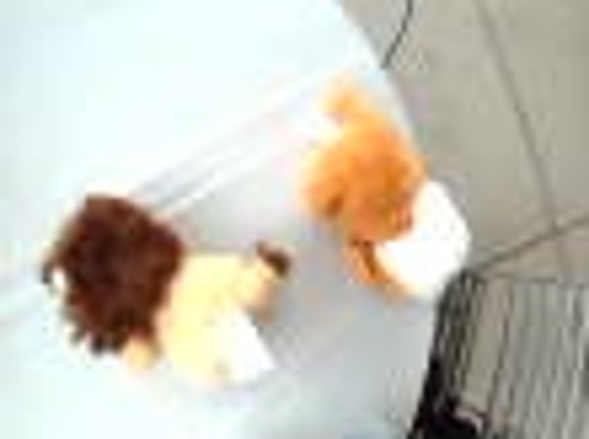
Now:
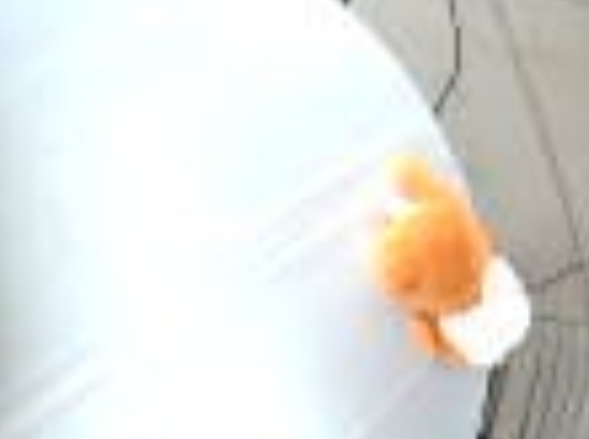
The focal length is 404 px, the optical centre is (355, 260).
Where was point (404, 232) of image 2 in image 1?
[329, 153]
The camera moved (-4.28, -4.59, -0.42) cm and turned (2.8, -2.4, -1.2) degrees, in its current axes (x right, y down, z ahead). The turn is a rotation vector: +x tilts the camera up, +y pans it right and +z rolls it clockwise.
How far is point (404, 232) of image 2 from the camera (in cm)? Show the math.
In image 1: (329, 153)
Lens distortion: small
Without the rotation = (329, 153) rotated by (-2.8, 2.4, 1.2) degrees = (348, 174)
Shift in y = 174 - 232 = -58 px
Pixels from centre = 174 - 260 = -86 px
Depth = (focal length * move down - pixels from centre * move ahead) / shift = (404 * (-4.59) - (-86) * (-0.42)) / (-58) = (-1854.36 - 36.12) / (-58) = -1890.48 / (-58) = 32.6 cm
